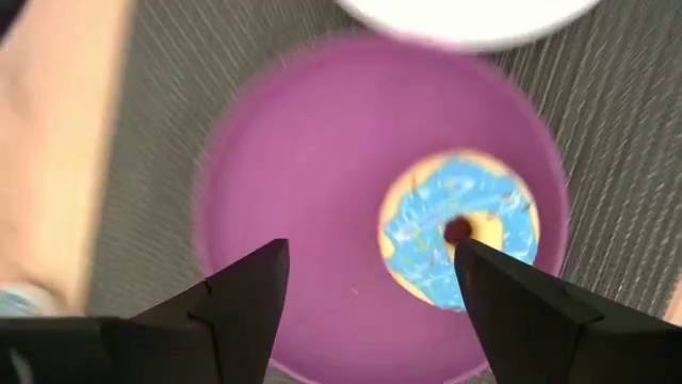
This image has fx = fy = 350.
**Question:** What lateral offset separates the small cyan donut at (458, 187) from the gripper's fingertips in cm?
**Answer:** right 4.6cm

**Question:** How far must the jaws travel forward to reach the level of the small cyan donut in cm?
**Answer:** around 6.5cm

